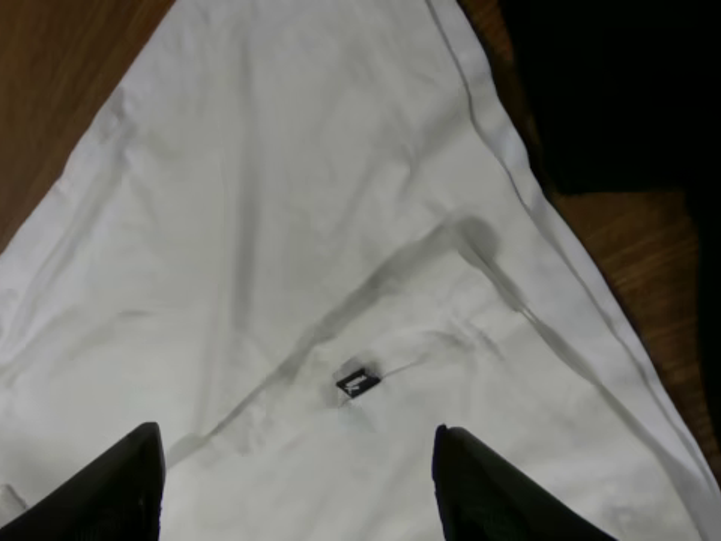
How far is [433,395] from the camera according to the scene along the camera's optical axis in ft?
0.715

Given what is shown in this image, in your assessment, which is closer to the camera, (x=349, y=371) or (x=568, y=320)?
(x=568, y=320)

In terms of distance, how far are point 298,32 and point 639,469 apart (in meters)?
0.217

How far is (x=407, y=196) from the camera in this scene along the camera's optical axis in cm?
20.1

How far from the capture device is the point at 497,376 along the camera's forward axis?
205 mm

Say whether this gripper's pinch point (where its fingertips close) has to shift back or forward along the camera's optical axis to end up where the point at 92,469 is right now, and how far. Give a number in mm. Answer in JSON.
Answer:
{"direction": "back", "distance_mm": 26}

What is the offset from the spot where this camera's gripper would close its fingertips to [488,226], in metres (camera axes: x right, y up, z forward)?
(0.059, 0.051, 0.097)

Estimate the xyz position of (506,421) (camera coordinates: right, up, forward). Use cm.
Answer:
(6.0, -6.2, 20.8)

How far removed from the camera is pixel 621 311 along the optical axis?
0.182 meters

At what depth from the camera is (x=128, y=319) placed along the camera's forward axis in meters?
0.284

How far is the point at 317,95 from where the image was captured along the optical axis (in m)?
0.205

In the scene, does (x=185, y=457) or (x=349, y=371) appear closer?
(x=349, y=371)

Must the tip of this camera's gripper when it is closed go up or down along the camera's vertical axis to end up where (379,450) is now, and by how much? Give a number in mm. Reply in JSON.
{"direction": "down", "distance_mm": 51}

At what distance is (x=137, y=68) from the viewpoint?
0.237 m

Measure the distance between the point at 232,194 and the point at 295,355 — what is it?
8.5cm

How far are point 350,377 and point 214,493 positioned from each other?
0.439 feet

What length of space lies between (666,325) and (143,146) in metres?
0.245

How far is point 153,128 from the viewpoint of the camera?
242mm

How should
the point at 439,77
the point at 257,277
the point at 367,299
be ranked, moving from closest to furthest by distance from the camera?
the point at 439,77 < the point at 367,299 < the point at 257,277

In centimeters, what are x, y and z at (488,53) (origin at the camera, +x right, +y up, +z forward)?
(4.5, 7.7, 17.7)

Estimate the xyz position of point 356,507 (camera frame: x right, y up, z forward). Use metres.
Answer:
(-0.002, -0.121, 0.249)

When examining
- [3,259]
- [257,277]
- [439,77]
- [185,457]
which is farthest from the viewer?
[3,259]

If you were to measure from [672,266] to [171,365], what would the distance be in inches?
9.69

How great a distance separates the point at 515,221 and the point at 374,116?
0.069 m

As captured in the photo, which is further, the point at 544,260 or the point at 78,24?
the point at 78,24

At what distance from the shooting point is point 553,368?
196 millimetres

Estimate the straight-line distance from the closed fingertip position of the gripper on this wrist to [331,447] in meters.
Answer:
0.162
